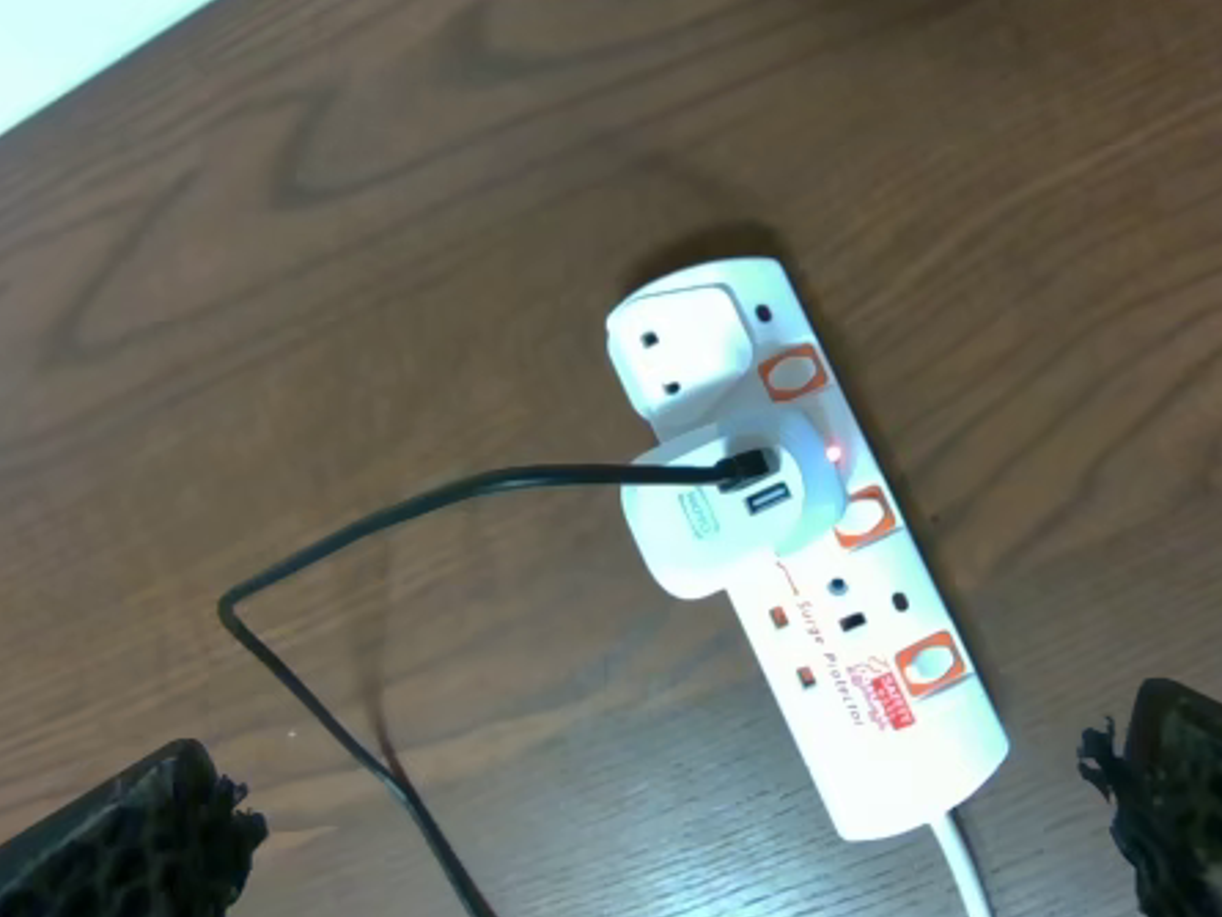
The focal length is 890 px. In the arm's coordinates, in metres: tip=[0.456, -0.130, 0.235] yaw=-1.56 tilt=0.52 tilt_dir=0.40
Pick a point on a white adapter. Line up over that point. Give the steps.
White adapter: at (792, 542)
Spot straight below the gripper: (778, 595)
Offset right in the image ≈ 0.006 m
Offset up in the image ≈ 0.019 m
Image right, in the arm's axes = (cos(yaw), sin(yaw)) = (cos(-1.56), sin(-1.56)) = (0.011, -1.000)
Image up, in the arm's axes = (-sin(yaw), cos(yaw)) = (1.000, 0.011)
Move = offset right × image right + offset up × image up = 0.006 × (0.011, -1.000) + 0.019 × (1.000, 0.011) = (0.019, -0.006) m
New position = tip + move = (0.456, -0.130) + (0.019, -0.006) = (0.475, -0.136) m
Distance to move = √(0.019² + (-0.006)²) = 0.01992 m
Already lined up (within 0.02 m)? 0.01992 < 0.02, so yes
